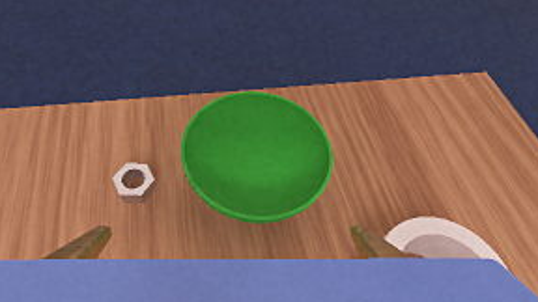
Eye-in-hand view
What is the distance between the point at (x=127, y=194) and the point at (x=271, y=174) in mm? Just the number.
135
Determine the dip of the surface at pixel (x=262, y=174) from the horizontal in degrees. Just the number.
0
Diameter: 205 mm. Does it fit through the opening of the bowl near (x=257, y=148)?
no
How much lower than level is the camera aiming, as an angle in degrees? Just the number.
56
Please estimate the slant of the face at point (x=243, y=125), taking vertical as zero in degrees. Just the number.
42
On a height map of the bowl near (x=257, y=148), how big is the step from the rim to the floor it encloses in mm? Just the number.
43
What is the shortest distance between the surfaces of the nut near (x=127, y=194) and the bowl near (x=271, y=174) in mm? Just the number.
33
